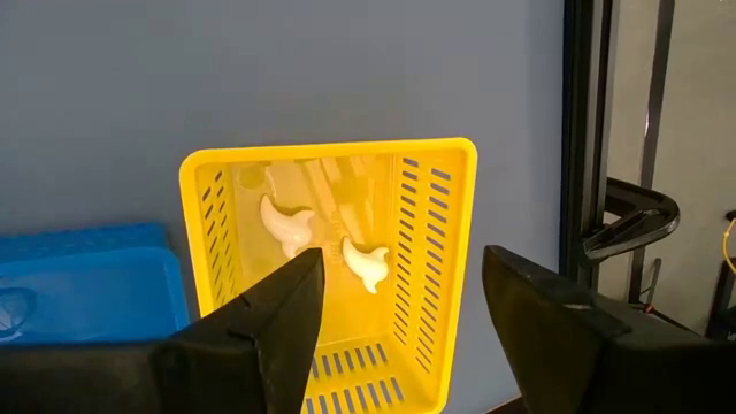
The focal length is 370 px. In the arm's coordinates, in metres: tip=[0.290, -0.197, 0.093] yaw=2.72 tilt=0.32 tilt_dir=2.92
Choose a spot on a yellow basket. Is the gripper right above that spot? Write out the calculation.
Yellow basket: pixel (437, 207)
Going straight down, the gripper lands at: (329, 187)
Error right in the image ≈ 0.045 m
Error up in the image ≈ -0.005 m
Image right, in the arm's axes = (cos(yaw), sin(yaw)) = (cos(2.72), sin(2.72)) = (-0.912, 0.409)
Image up, in the arm's axes = (-sin(yaw), cos(yaw)) = (-0.409, -0.912)
Move = error right × image right + error up × image up = 0.045 × (-0.912, 0.409) + (-0.005) × (-0.409, -0.912) = (-0.039, 0.023) m
Target = tip + move = (0.290, -0.197) + (-0.039, 0.023) = (0.251, -0.174) m
Distance to move = √((-0.039)² + 0.023²) = 0.045 m
Lined up (within 0.02 m)? 0.045 ≥ 0.02, so no
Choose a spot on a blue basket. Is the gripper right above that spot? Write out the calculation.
Blue basket: pixel (86, 282)
Going straight down, the gripper lands at: (329, 187)
Error right in the image ≈ -0.118 m
Error up in the image ≈ -0.037 m
Image right, in the arm's axes = (cos(yaw), sin(yaw)) = (cos(2.72), sin(2.72)) = (-0.912, 0.409)
Image up, in the arm's axes = (-sin(yaw), cos(yaw)) = (-0.409, -0.912)
Move = error right × image right + error up × image up = -0.118 × (-0.912, 0.409) + (-0.037) × (-0.409, -0.912) = (0.123, -0.015) m
Target = tip + move = (0.290, -0.197) + (0.123, -0.015) = (0.413, -0.212) m
Distance to move = √(0.123² + (-0.015)²) = 0.124 m
Lined up (within 0.02 m)? 0.124 ≥ 0.02, so no
